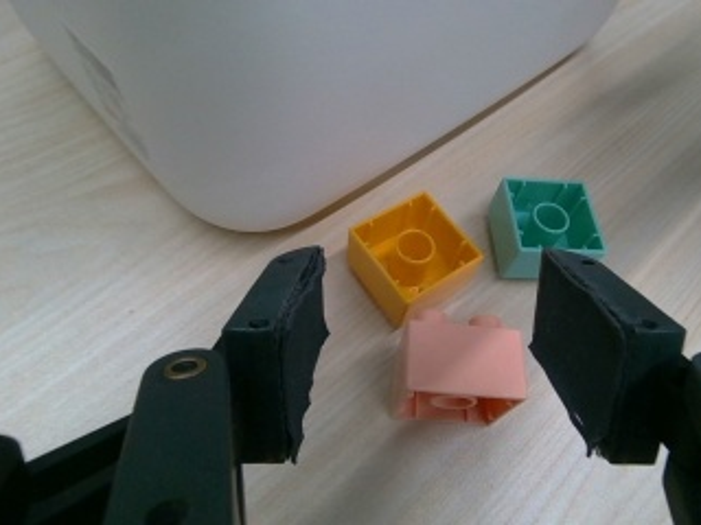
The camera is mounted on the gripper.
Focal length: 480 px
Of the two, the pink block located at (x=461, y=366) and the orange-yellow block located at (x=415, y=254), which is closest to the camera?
pink block
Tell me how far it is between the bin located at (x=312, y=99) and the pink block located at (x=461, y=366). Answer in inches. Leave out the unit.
3.1
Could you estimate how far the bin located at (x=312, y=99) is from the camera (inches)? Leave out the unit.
4.9
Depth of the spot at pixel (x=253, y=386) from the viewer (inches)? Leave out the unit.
3.0
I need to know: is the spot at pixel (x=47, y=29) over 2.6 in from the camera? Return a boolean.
True
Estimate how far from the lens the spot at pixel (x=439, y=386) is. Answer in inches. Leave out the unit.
4.7
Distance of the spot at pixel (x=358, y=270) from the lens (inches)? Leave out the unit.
6.4
